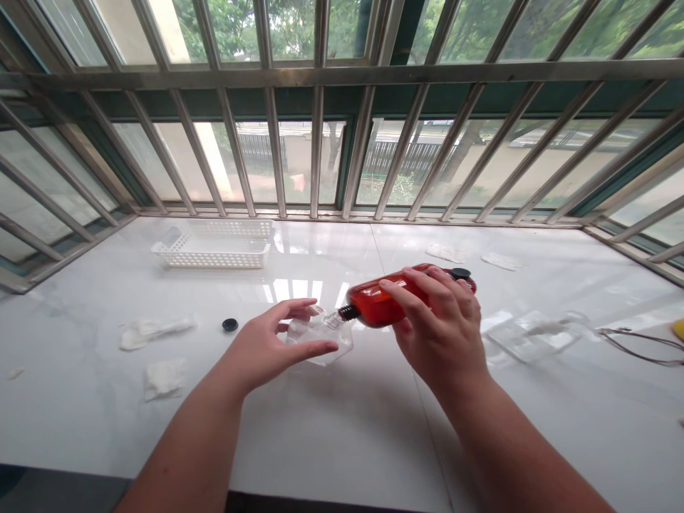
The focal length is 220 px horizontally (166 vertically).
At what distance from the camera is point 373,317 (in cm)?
27.7

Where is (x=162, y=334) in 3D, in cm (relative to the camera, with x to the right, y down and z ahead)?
(-31.4, 18.0, 33.7)

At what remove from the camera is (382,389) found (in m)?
0.327

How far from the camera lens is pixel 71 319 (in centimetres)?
33.7

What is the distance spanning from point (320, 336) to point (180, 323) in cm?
25.5

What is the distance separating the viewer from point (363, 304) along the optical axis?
27.7 cm

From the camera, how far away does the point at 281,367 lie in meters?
0.239

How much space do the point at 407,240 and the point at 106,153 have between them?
0.962 m

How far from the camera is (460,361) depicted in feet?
0.814

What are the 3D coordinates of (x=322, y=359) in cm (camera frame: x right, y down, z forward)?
(-2.9, 18.6, 30.4)

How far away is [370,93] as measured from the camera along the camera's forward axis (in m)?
0.437

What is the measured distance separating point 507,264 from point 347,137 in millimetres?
564

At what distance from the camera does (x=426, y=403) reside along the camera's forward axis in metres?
0.331

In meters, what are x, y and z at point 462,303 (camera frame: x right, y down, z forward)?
(0.125, 0.067, 0.266)

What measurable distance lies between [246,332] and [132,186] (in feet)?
2.642

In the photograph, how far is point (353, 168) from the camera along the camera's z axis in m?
0.566
